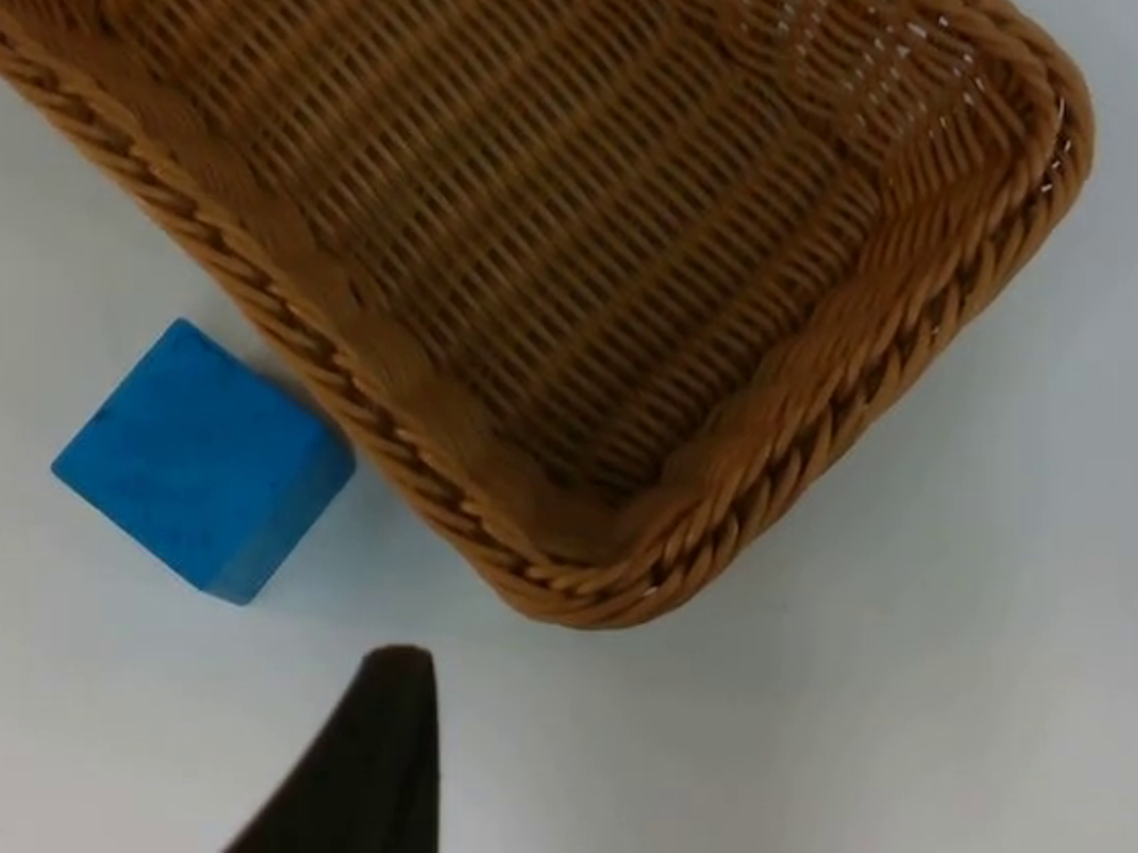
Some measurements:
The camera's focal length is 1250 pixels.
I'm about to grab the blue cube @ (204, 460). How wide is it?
Approximately 6.3 centimeters

